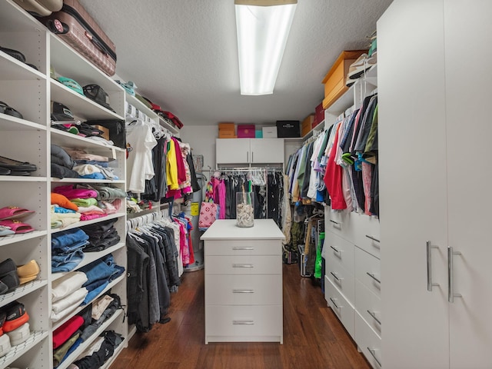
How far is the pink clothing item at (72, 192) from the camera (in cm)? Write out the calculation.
Endpoints: (52, 191), (97, 191)
Physical span ~ 29.0 cm
Span in the image = 97 - 52 = 45 px
Focal length ~ 220 px
Distance = focal length * physical span / span in the image = 220 * 29.0 / 45 = 141.8 cm
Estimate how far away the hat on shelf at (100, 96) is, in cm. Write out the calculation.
Endpoints: (83, 93), (114, 111)
Physical span ~ 25.2 cm
Span in the image = sqrt((114 - 83)**2 + (111 - 93)**2) = 36 px
Distance = focal length * physical span / span in the image = 220 * 25.2 / 36 = 154.0 cm
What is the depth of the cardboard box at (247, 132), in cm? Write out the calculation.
Endpoints: (236, 130), (255, 130)
Physical span ~ 32.5 cm
Span in the image = 255 - 236 = 19 px
Distance = focal length * physical span / span in the image = 220 * 32.5 / 19 = 376.3 cm
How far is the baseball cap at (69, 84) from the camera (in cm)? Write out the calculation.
Endpoints: (55, 78), (83, 93)
Physical span ~ 19.1 cm
Span in the image = sqrt((83 - 55)**2 + (93 - 78)**2) = 32 px
Distance = focal length * physical span / span in the image = 220 * 19.1 / 32 = 131.3 cm
